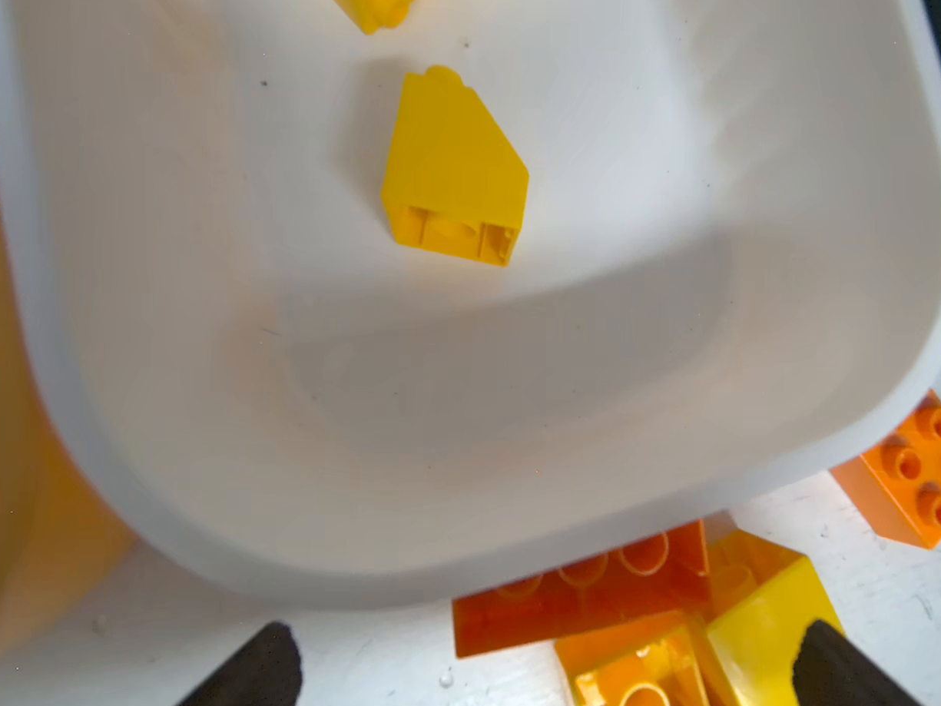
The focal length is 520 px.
For the log: distance between the yellow lego seen at column 456, row 180 and the white rounded-rectangle plastic tray seen at column 369, row 423? (in centimeters) Digits only. Answer: 6.3
the yellow lego seen at column 456, row 180, width
(in centimeters) Digits only. Answer: 3.1
What's the range from the camera to the orange lego seen at column 912, row 484? (in centimeters) Digits only. Answer: 14.4
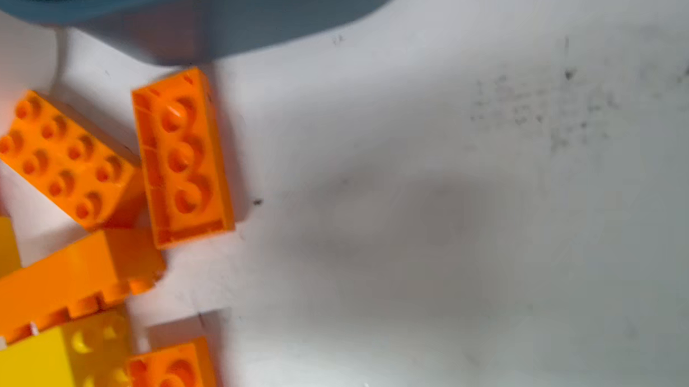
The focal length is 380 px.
What's the range from the camera to the orange brick seen at column 190, row 200? (in centimeters) Digits only. Answer: 15.6
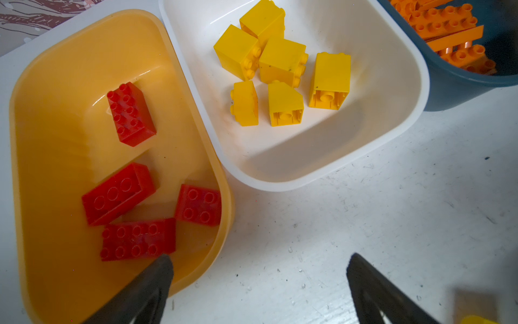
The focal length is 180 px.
What's the range from the camera to the white tray seen at column 276, row 159? (in centimeters) Digits only. Answer: 19.0
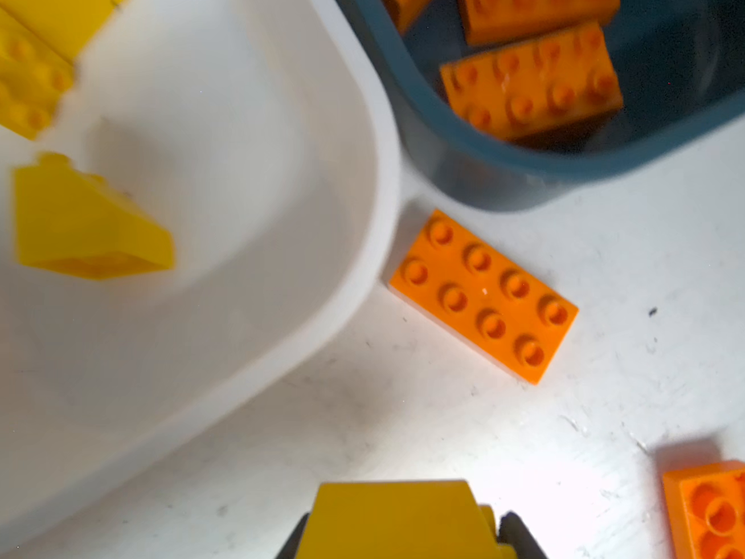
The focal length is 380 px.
What's the range from the camera to the orange lego seen at column 465, row 284? (in centimeters) Digits only. Answer: 13.9
